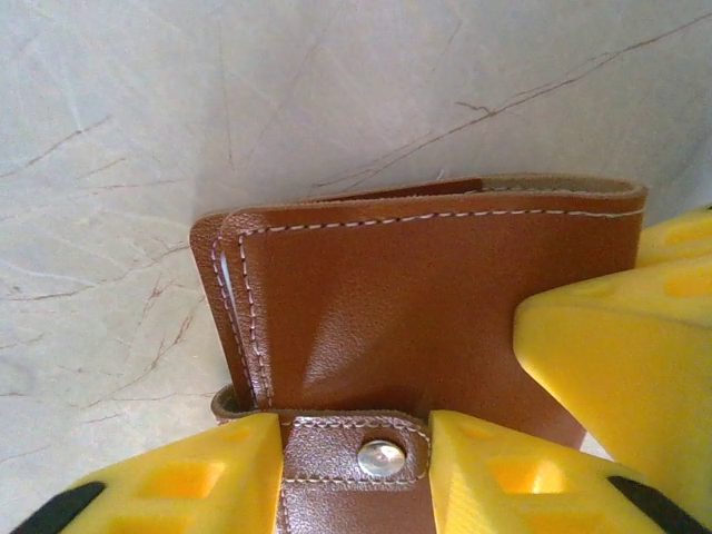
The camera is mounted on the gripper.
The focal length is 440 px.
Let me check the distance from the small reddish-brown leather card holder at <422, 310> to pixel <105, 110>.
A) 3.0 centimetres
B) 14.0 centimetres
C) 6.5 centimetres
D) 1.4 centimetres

C)

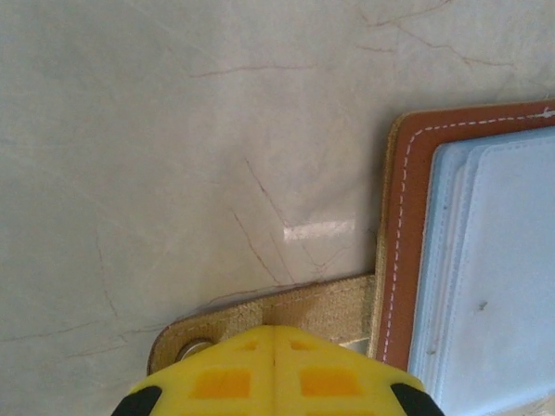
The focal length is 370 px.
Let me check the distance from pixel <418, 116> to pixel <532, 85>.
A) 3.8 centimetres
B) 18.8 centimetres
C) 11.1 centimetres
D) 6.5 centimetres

A)

